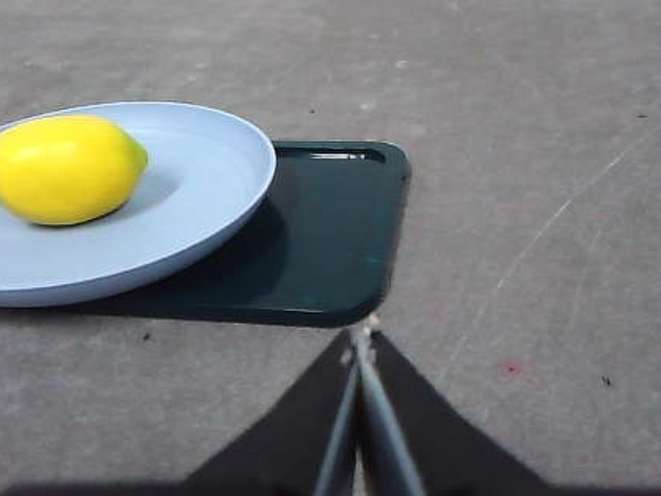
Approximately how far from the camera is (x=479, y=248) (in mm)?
359

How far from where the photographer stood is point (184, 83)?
0.564 metres

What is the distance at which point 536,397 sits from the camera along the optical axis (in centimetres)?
27.8

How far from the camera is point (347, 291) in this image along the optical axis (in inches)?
12.96

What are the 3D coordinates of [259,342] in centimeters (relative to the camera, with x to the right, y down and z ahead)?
(-3.1, 4.1, 31.4)

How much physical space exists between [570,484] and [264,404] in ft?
0.385

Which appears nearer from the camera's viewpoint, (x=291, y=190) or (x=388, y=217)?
(x=388, y=217)

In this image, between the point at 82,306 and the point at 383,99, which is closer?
the point at 82,306

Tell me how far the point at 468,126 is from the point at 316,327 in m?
0.217

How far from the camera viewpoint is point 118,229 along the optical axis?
0.375m

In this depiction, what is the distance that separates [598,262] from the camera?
0.342m

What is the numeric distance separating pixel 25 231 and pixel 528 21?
474mm

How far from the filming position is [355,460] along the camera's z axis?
0.120 m

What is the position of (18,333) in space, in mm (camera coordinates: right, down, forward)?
(-141, 38, 330)

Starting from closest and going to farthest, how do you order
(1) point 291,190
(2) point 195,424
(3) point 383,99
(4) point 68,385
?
(2) point 195,424, (4) point 68,385, (1) point 291,190, (3) point 383,99

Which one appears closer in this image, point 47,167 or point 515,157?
point 47,167

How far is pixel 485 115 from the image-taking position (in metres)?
0.485

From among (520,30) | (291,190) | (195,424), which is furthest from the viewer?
(520,30)

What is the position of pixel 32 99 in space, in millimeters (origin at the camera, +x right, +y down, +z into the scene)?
(-230, -115, 554)

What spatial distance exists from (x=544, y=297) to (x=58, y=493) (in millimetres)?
292

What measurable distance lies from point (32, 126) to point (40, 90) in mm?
232

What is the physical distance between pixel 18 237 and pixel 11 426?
12.0 cm

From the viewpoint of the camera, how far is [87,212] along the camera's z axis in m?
0.365
